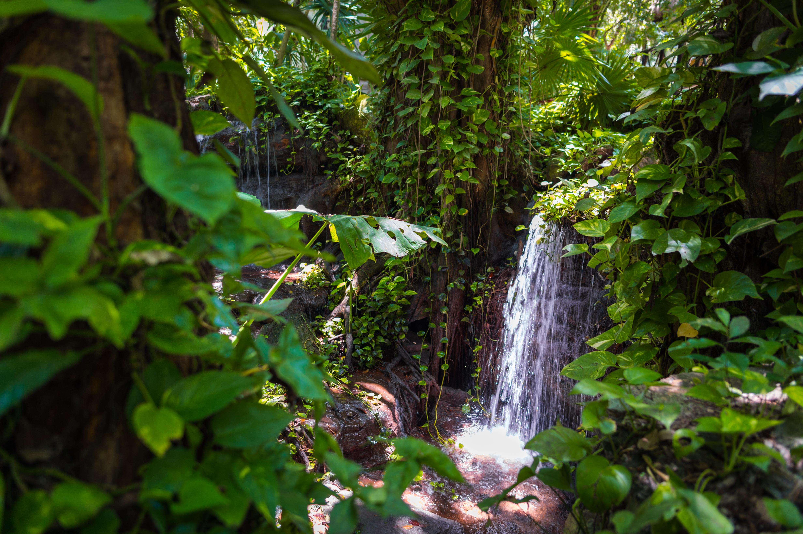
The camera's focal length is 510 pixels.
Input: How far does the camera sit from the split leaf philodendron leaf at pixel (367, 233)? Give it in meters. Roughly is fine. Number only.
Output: 1.7
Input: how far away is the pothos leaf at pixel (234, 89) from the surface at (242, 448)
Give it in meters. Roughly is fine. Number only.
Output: 0.7
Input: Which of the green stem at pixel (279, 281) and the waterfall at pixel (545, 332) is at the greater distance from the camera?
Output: waterfall
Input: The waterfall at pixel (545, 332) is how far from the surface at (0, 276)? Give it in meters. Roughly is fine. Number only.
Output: 2.6
